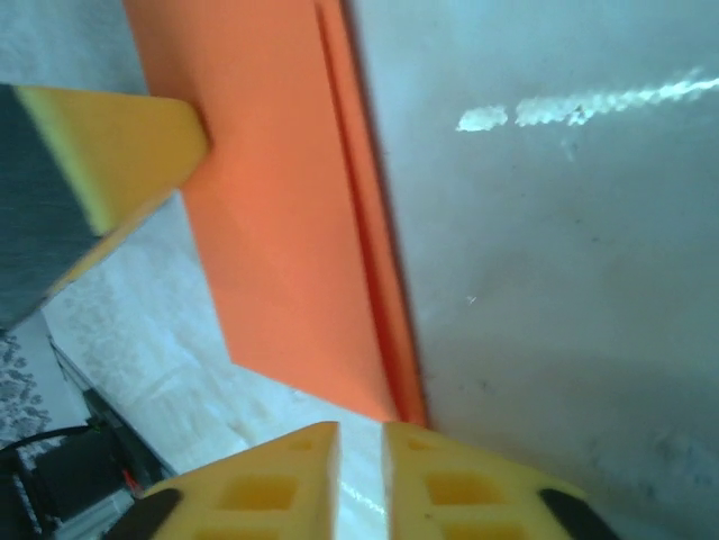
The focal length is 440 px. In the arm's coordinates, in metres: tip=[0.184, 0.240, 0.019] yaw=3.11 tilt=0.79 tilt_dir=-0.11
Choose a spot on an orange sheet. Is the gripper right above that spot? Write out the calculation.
Orange sheet: at (283, 199)
Going straight down, the gripper lands at: (397, 416)
Offset right in the picture ~ -0.035 m
Offset up in the picture ~ 0.044 m
Picture right, in the arm's axes = (cos(yaw), sin(yaw)) = (cos(3.11), sin(3.11)) = (-1.000, 0.032)
Picture up, in the arm's axes = (-sin(yaw), cos(yaw)) = (-0.032, -1.000)
Move = offset right * picture right + offset up * picture up = -0.035 * (-1.000, 0.032) + 0.044 * (-0.032, -1.000) = (0.034, -0.045) m
New position = tip + move = (0.184, 0.240) + (0.034, -0.045) = (0.218, 0.195) m
Distance to move = sqrt(0.034**2 + (-0.045)**2) = 0.056 m
Lined up (within 0.02 m)? 0.056 >= 0.02, so no
